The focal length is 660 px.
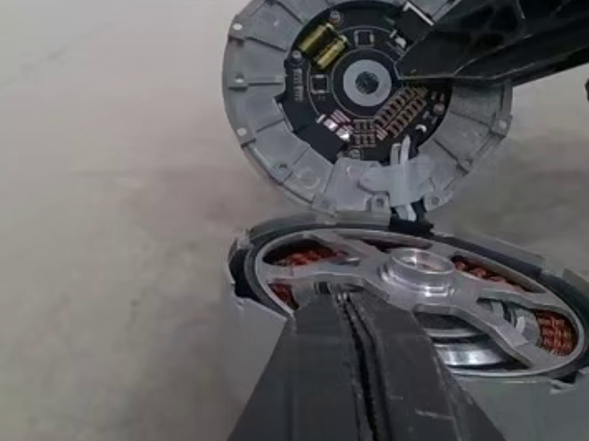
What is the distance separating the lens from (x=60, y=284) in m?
0.202

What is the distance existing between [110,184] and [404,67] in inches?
4.69

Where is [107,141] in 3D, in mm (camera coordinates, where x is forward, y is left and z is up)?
(279, 80, 34)

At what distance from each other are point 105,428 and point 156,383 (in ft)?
0.059

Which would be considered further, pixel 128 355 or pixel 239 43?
pixel 239 43

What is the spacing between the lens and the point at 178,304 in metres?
0.195

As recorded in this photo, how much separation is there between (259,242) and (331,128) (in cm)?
6.5

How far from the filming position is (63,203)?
239mm

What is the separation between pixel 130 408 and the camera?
16.3 cm

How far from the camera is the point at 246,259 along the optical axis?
0.500ft

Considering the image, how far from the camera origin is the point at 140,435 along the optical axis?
0.157 m

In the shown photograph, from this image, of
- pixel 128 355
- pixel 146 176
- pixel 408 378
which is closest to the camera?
pixel 408 378

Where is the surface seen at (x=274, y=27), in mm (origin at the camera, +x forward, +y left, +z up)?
(207, 6, 60)

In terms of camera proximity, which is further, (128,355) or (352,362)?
(128,355)

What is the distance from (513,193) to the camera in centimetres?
25.0

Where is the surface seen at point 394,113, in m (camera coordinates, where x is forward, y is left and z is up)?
(0.211, -0.032, 0.034)

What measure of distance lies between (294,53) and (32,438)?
0.135 meters

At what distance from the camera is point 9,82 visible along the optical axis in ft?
1.083

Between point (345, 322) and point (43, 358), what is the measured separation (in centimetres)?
12.1

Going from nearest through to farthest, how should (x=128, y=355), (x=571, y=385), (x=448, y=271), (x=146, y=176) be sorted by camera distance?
(x=571, y=385) < (x=448, y=271) < (x=128, y=355) < (x=146, y=176)

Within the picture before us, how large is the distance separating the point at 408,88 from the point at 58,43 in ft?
0.796

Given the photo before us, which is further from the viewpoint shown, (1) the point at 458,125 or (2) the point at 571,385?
(1) the point at 458,125

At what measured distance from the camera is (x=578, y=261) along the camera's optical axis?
0.217 metres
